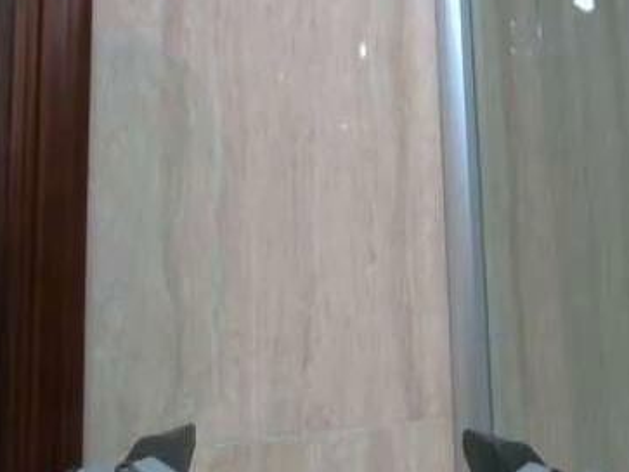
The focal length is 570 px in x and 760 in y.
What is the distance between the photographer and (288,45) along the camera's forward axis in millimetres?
657

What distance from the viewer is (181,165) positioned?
1.831ft

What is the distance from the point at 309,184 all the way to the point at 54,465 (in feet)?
1.12

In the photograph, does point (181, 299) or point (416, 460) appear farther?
point (416, 460)

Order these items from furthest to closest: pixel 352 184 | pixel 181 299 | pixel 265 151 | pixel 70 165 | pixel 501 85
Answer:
pixel 501 85 → pixel 352 184 → pixel 265 151 → pixel 181 299 → pixel 70 165

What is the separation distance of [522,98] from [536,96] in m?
0.02

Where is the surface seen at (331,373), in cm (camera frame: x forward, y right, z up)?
(63.7, 2.0, -11.5)

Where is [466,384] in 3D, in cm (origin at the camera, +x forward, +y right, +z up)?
(73.8, 19.9, -14.4)

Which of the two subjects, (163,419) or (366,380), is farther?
(366,380)

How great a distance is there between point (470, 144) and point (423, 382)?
0.825 ft

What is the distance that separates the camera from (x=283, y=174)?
631 mm

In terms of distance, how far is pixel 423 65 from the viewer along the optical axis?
79.8 cm

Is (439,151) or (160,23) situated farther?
(439,151)

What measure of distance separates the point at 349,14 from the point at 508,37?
222 millimetres

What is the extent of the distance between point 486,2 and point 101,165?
559 mm

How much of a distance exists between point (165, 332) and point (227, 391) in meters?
0.08

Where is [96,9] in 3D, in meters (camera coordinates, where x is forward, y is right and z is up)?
(0.525, -0.203, 0.159)

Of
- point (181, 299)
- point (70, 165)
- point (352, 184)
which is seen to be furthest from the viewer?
point (352, 184)

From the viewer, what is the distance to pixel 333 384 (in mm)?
636

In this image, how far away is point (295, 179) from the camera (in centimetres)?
64.0

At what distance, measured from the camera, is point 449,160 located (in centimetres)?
79.0

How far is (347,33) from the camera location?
716 millimetres

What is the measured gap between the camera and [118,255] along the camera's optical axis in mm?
510
